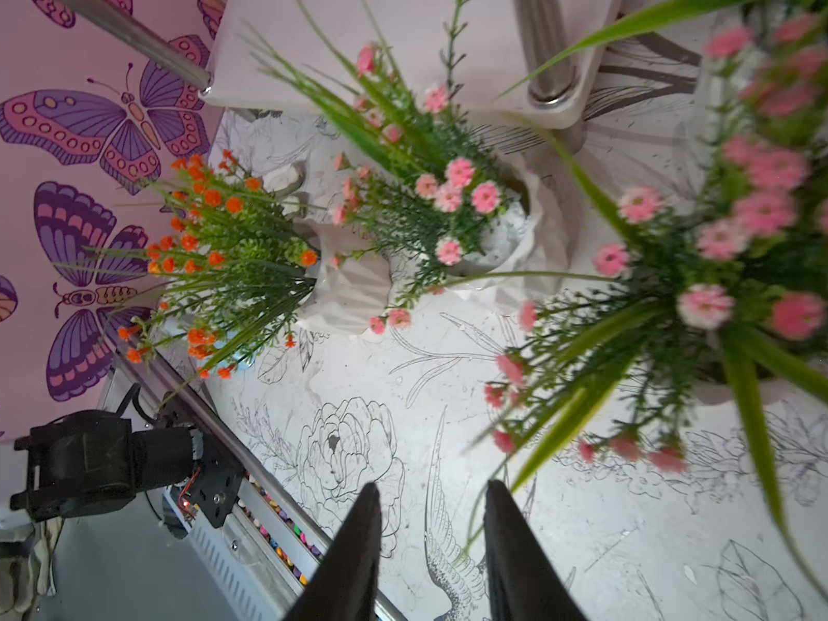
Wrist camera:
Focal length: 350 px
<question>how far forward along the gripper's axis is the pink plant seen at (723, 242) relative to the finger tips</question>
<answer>1.0 inches</answer>
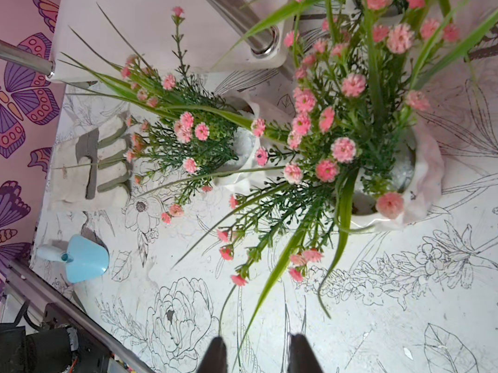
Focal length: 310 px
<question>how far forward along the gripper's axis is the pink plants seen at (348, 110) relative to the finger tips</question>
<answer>3.5 inches</answer>
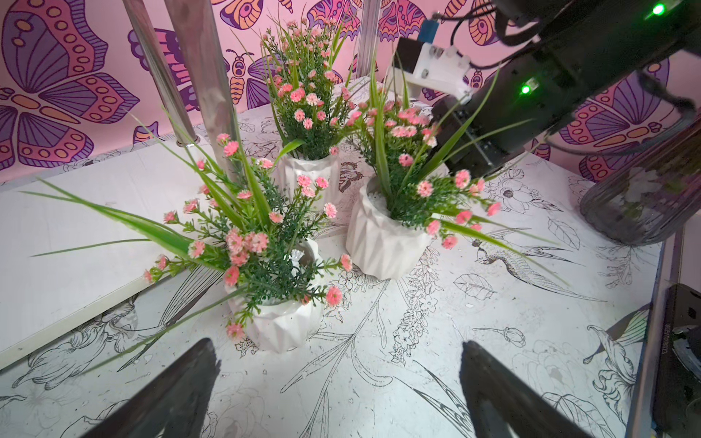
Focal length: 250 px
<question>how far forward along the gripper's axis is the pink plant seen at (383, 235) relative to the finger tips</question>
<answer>5.8 inches</answer>
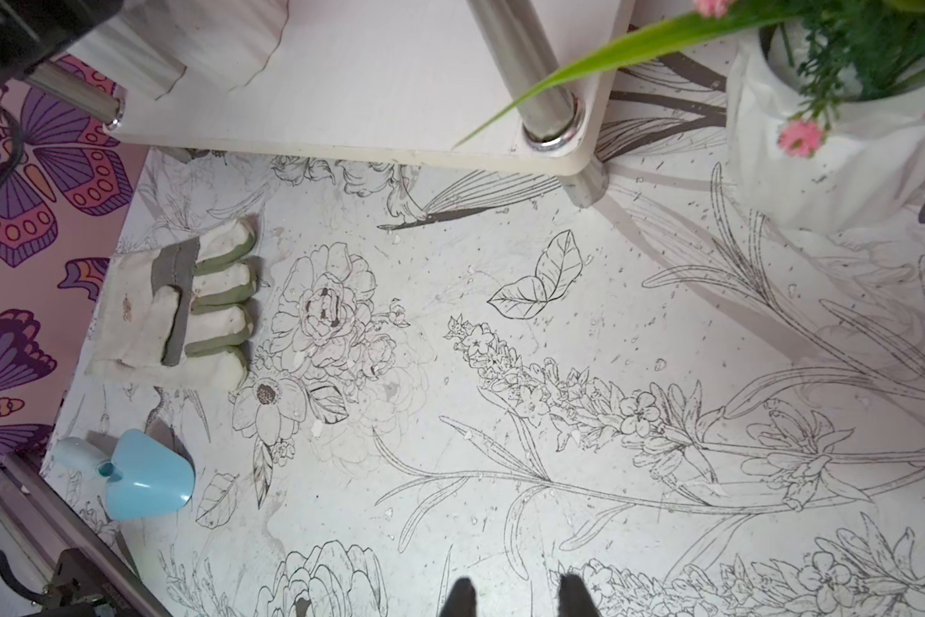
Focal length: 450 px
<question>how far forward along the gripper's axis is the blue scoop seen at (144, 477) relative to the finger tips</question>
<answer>9.1 inches</answer>
